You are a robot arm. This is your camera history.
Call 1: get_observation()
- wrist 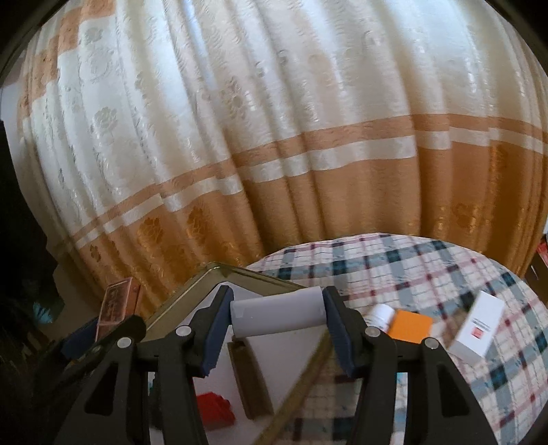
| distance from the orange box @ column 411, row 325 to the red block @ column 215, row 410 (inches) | 7 |
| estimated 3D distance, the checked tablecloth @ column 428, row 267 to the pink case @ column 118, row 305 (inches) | 13 |
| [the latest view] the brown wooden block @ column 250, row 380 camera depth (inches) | 6 |
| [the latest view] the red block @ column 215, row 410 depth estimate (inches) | 5 |
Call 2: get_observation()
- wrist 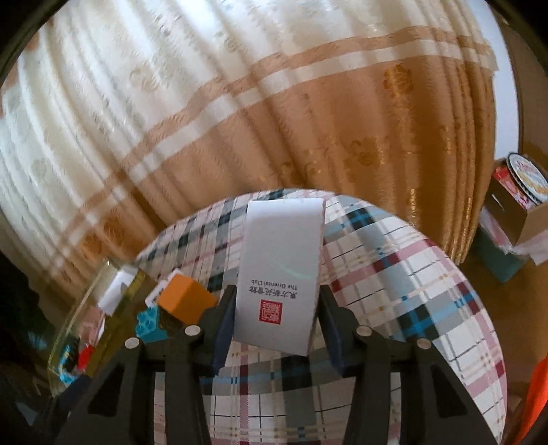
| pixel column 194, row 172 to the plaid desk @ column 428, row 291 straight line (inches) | 15 |
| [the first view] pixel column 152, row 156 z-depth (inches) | 13 |
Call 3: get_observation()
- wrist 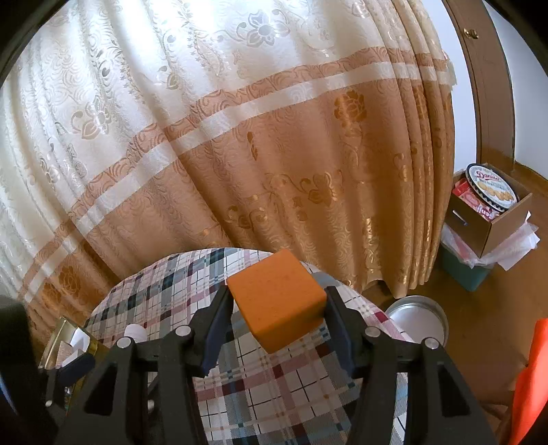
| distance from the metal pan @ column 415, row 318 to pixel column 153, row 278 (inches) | 30 |
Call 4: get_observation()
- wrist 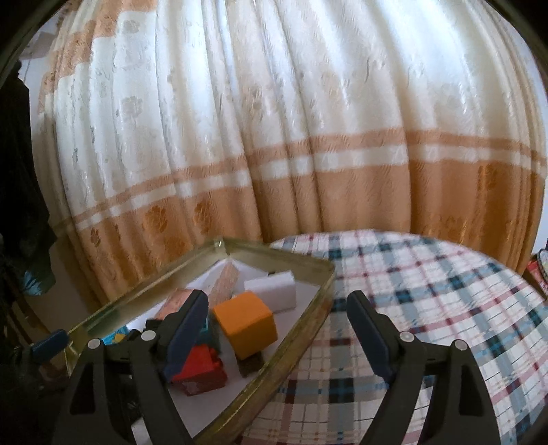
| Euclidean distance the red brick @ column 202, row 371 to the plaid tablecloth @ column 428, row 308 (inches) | 9 |
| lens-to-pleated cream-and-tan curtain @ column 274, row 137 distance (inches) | 15 |
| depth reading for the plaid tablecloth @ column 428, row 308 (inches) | 7 |
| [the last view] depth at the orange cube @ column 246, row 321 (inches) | 6 |
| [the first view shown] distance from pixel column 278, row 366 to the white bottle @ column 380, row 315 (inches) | 5 |
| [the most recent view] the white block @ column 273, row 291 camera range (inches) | 8 |
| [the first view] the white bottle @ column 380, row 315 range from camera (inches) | 7 |
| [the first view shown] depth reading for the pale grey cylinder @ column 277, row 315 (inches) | 4 |
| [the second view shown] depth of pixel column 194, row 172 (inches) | 14 |
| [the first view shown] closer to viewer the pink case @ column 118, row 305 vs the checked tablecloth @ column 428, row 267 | pink case |
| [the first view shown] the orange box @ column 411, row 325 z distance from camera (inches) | 6 |
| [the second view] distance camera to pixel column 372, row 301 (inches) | 5 |
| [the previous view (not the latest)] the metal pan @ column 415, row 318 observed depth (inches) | 23 |
